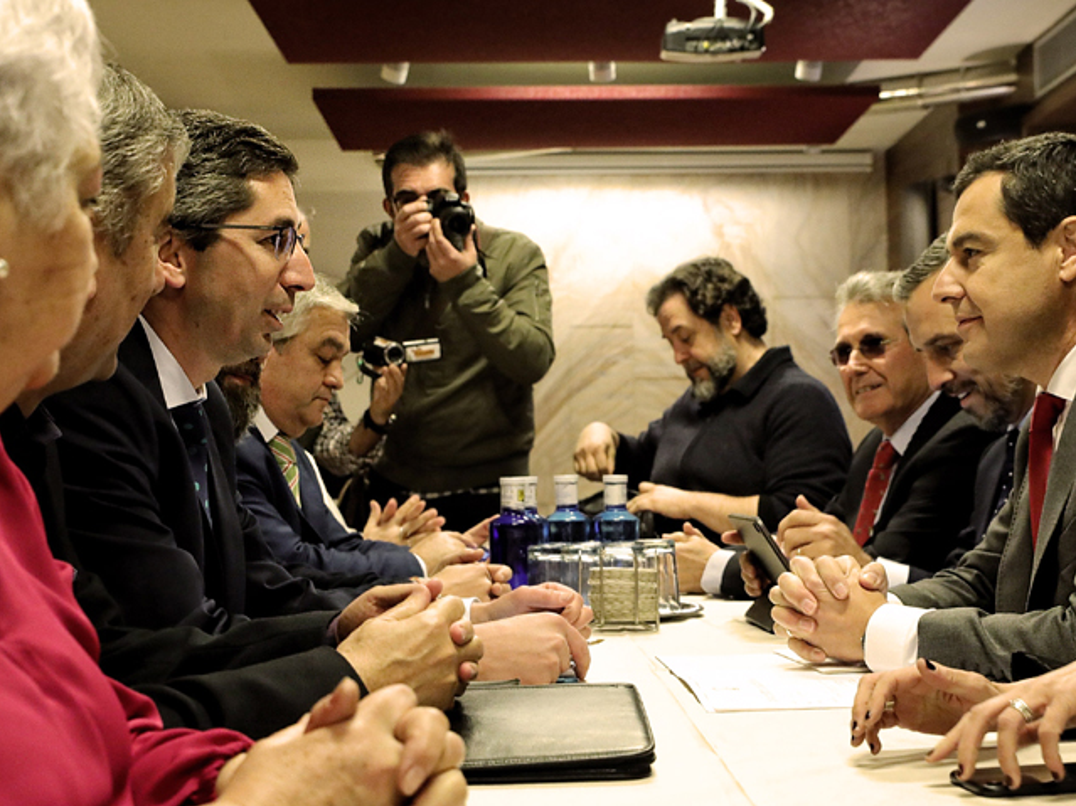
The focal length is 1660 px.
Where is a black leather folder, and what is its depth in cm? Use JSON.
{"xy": [553, 732], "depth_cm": 145.8}
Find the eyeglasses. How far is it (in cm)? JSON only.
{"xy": [276, 236], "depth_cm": 195.4}
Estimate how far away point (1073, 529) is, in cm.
176.3
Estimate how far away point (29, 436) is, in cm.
146.0
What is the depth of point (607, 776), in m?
1.385
